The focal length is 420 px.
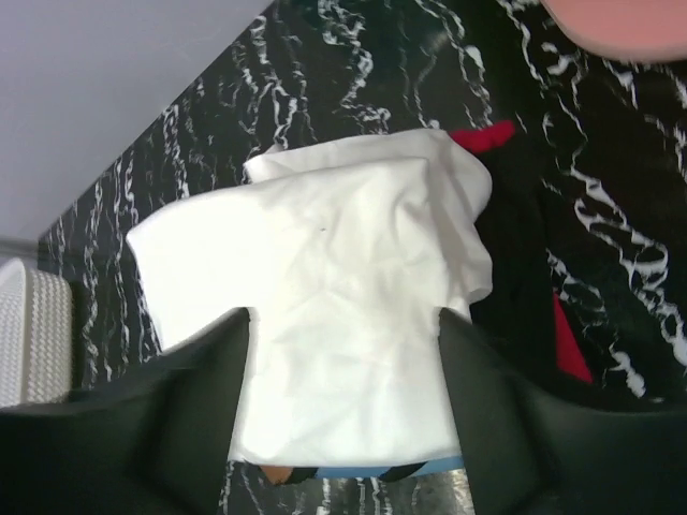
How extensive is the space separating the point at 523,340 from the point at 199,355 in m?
0.22

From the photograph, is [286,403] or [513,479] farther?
[286,403]

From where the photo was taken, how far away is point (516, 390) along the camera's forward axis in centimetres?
7.9

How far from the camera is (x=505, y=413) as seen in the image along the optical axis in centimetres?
8.3

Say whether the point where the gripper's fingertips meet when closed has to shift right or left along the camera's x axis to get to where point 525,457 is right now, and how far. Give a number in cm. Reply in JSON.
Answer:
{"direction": "right", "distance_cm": 3.3}

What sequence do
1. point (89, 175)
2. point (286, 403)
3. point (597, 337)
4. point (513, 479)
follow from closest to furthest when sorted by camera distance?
point (513, 479)
point (286, 403)
point (597, 337)
point (89, 175)

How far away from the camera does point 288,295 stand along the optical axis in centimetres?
24.4

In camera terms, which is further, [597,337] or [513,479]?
[597,337]

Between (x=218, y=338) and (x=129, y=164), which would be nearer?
(x=218, y=338)

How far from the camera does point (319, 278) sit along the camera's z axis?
9.27 inches

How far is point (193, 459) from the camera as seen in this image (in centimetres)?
9.0

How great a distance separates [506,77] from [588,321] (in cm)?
21.4

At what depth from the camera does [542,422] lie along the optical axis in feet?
0.22

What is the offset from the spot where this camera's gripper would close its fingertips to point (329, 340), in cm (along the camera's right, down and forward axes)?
(-0.8, 2.3, 8.0)

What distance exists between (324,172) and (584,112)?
215mm

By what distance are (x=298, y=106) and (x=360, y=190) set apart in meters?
0.32

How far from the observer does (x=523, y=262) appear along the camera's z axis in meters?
0.28

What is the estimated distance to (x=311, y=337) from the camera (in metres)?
0.23

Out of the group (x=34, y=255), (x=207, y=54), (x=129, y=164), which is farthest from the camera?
(x=34, y=255)

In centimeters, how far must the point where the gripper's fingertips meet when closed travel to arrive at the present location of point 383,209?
9.4

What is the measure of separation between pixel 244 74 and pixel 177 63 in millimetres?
127

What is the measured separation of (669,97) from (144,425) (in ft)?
1.20

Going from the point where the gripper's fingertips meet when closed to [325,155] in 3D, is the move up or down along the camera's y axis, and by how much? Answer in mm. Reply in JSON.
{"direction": "up", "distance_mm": 90}

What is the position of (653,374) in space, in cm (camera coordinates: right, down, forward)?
(19.6, 7.2, 26.7)

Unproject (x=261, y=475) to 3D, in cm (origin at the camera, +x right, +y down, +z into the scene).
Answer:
(-9.1, 22.6, 44.1)

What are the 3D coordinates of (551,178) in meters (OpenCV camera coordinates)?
(0.157, -0.065, 0.323)

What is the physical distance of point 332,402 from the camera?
0.733ft
